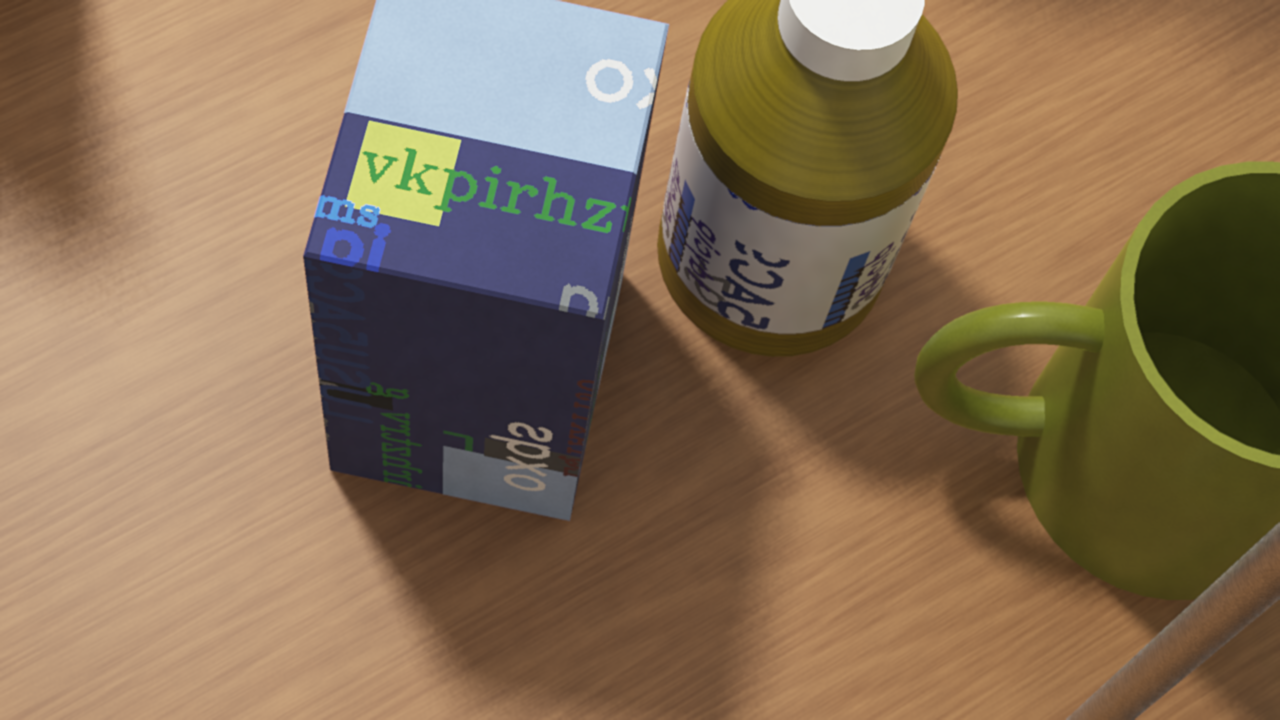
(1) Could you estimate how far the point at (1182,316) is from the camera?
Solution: ~56.0 cm
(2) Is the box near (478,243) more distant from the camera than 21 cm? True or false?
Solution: true
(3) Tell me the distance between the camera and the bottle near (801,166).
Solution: ~47.9 cm
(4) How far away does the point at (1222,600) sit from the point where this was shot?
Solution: ~39.2 cm
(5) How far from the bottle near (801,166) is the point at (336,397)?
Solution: ~11.9 cm
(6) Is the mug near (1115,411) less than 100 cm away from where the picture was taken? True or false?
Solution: true
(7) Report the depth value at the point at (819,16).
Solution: ~45.7 cm
